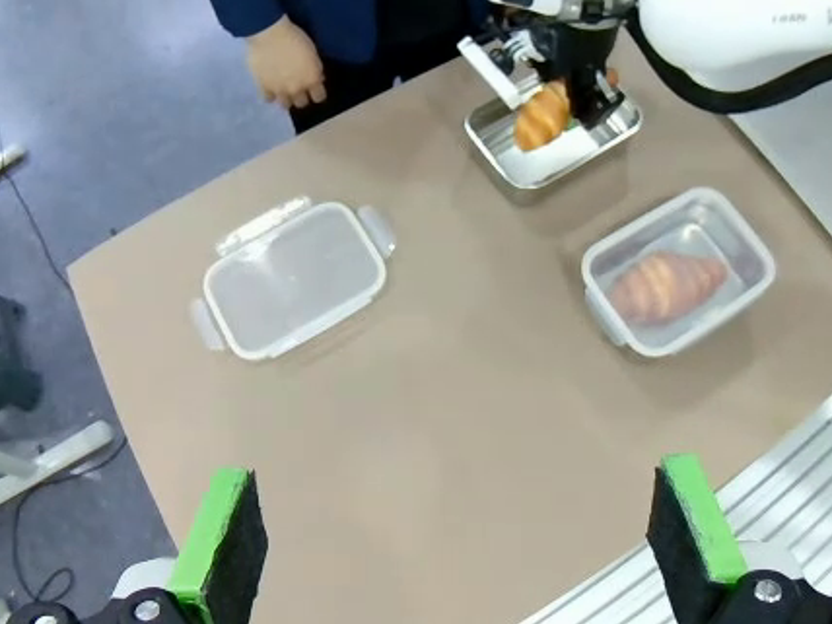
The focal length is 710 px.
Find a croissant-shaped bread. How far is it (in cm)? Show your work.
Location: (663, 284)
Opposite edges: (647, 257), (688, 312)
Span in pixels = sqrt((688 - 647)**2 + (312 - 257)**2) = 69 px
Physical span ~ 7.4 cm
Depth = focal length * physical span / span in pixels = 710 * 7.4 / 69 = 76.1 cm
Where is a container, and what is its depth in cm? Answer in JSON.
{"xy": [698, 224], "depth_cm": 75.9}
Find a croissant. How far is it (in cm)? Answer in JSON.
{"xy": [543, 119], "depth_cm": 68.1}
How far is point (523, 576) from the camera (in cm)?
63.3
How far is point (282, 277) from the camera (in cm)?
75.2
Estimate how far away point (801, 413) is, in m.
0.689
